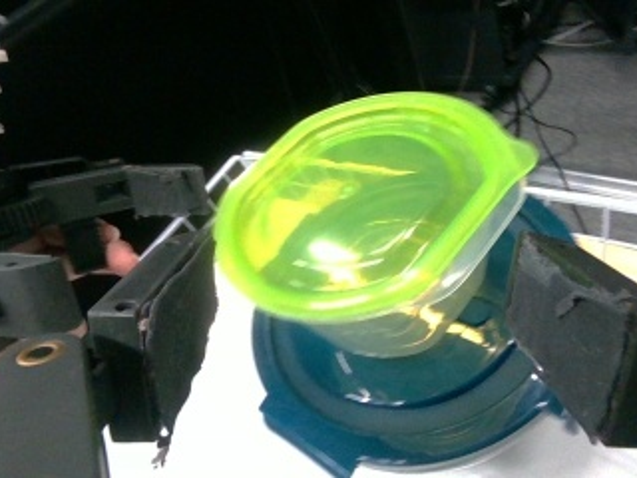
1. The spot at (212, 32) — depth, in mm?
1250 mm or so.
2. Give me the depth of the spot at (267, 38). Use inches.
That's 55.3 in.
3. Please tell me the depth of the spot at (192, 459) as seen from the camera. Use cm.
48.1 cm from the camera.
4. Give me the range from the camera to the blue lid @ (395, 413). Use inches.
Approximately 6.2 in.
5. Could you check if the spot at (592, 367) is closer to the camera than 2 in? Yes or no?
No
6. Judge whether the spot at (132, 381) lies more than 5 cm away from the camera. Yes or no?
Yes
